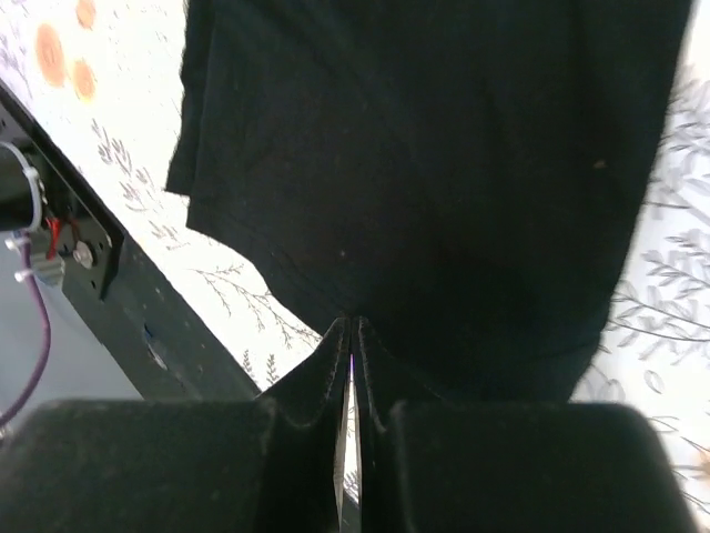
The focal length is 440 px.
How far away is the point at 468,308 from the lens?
5.99 inches

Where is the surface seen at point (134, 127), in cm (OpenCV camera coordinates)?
(-12.6, -8.3, 24.8)

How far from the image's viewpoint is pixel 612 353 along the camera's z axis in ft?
0.45

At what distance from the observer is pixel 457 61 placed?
0.13m

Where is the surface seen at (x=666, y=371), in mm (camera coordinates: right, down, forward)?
(95, 30, 131)

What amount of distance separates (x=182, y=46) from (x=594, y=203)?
0.643 ft

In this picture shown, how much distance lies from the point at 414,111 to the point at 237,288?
0.14 meters

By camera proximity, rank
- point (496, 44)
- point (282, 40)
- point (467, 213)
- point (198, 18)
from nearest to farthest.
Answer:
1. point (496, 44)
2. point (467, 213)
3. point (282, 40)
4. point (198, 18)

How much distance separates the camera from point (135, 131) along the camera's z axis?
248 mm

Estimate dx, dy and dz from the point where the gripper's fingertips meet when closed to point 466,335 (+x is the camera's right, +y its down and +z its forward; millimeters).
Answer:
(41, 4, 7)

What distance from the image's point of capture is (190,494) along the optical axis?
0.099ft

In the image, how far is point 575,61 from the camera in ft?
0.37

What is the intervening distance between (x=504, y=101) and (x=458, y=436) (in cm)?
11.6

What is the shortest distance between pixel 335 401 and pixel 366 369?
18 millimetres

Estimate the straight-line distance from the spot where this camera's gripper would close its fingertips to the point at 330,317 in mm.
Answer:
40

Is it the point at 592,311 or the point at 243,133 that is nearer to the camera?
the point at 592,311

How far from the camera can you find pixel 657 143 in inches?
4.44

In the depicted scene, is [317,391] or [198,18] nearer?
[317,391]

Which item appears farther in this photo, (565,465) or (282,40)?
(282,40)

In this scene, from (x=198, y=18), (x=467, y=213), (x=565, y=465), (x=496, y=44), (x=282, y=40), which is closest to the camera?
(x=565, y=465)

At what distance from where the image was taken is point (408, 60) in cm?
13.8

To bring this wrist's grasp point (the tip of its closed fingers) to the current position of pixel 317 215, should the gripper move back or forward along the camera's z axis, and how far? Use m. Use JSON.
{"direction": "forward", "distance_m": 0.028}

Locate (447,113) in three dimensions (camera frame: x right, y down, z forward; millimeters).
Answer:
(29, -49, 135)

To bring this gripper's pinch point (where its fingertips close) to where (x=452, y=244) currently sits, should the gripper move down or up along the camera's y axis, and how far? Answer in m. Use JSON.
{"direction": "up", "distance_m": 0.028}

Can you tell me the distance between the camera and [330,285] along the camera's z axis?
0.597ft

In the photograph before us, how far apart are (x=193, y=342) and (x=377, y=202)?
0.17 m

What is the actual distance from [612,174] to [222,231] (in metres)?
0.17
